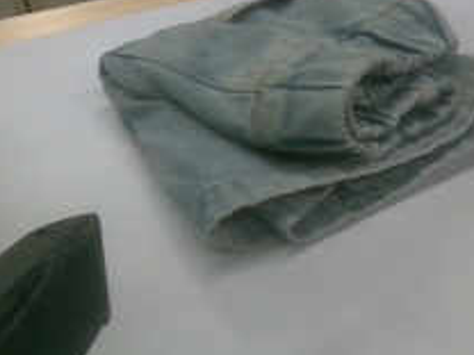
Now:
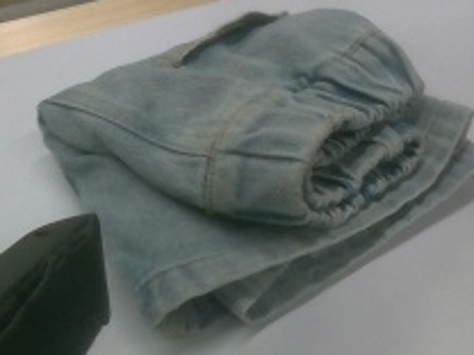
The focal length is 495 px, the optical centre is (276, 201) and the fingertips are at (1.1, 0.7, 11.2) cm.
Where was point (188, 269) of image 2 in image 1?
[238, 184]
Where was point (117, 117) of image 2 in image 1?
[173, 62]
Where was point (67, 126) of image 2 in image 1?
[127, 73]
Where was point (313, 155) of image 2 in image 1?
[354, 86]
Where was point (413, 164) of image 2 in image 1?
[447, 112]
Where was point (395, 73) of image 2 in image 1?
[430, 30]
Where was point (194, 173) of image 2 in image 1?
[244, 107]
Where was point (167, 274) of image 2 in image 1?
[220, 187]
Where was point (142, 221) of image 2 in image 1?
[195, 152]
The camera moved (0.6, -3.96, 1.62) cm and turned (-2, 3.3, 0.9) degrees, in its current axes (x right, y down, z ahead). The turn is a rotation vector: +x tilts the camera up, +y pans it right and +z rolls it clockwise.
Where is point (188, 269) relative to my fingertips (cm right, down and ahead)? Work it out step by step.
Same point in image 1: (238, 184)
Lens distortion: small
Without the rotation = (238, 184) rotated by (2, -3.3, -0.9) degrees = (209, 167)
Shift in y = 167 - 269 = -102 px
Pixels from centre = 167 - 201 = -34 px
Depth = (focal length * move down - pixels from centre * move ahead) / shift = (495 * (-3.96) - (-34) * 1.62) / (-102) = (-1960.2 - (-55.08)) / (-102) = -1905.12 / (-102) = 18.7 cm
Right of the camera = (x - centre x) * depth / focal length = (188 - 276) * 18.7 / 495 = -3.3 cm
Down from the camera = (y - centre y) * depth / focal length = (269 - 201) * 18.7 / 495 = 2.6 cm
From the fingertips = (right, down, depth) - fingertips = (-3.3, 2.6, 18.7) - (1.1, 0.7, 11.2) = (-4.4, 1.9, 7.5) cm
Between the fingers? no
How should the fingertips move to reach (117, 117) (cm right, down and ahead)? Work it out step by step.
Same point in image 1: (173, 62)
Lens distortion: small
Without the rotation = (173, 62) rotated by (2, -3.3, -0.9) degrees = (139, 43)
Shift in y = 43 - 117 = -74 px
Pixels from centre = 43 - 201 = -158 px
Depth = (focal length * move down - pixels from centre * move ahead) / shift = (495 * (-3.96) - (-158) * 1.62) / (-74) = (-1960.2 - (-255.96)) / (-74) = -1704.24 / (-74) = 23.0 cm
Right of the camera = (x - centre x) * depth / focal length = (117 - 276) * 23.0 / 495 = -7.4 cm
Down from the camera = (y - centre y) * depth / focal length = (117 - 201) * 23.0 / 495 = -3.9 cm
From the fingertips = (right, down, depth) - fingertips = (-7.4, -3.9, 23.0) - (1.1, 0.7, 11.2) = (-8.5, -4.6, 11.8) cm
Between the fingers? no
